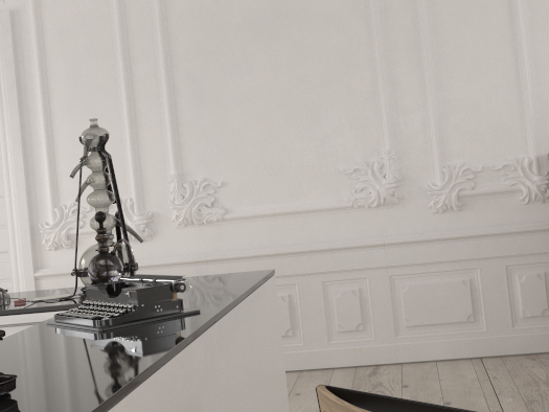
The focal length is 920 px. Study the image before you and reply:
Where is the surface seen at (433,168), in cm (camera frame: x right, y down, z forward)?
(102, -24, 593)

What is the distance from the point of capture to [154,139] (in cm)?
618

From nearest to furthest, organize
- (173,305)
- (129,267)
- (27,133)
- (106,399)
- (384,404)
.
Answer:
(106,399) → (384,404) → (173,305) → (129,267) → (27,133)

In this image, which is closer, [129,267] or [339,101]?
[129,267]

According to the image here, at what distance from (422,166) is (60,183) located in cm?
244

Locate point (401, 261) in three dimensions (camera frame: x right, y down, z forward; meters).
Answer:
(0.81, 0.36, 5.96)

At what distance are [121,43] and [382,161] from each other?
1.91 metres

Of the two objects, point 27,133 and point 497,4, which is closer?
point 497,4

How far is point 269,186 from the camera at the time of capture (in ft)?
20.0

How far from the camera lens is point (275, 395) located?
3467mm

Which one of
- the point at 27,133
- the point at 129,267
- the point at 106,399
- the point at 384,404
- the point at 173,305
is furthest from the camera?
the point at 27,133

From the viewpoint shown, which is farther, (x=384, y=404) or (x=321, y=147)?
(x=321, y=147)

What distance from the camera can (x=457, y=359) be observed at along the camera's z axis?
19.6 ft

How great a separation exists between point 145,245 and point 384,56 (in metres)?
2.01

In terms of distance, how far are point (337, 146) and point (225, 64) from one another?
3.03ft

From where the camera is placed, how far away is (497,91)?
5858 millimetres

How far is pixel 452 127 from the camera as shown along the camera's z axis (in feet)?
19.4

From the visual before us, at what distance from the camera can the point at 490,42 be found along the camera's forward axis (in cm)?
585

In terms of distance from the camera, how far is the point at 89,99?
20.4 ft

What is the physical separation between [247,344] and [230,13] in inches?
139

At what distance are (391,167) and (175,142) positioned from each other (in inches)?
56.7

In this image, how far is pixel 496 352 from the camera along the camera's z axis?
5.90 metres

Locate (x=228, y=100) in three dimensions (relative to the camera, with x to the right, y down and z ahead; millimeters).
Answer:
(-305, -698, 6098)
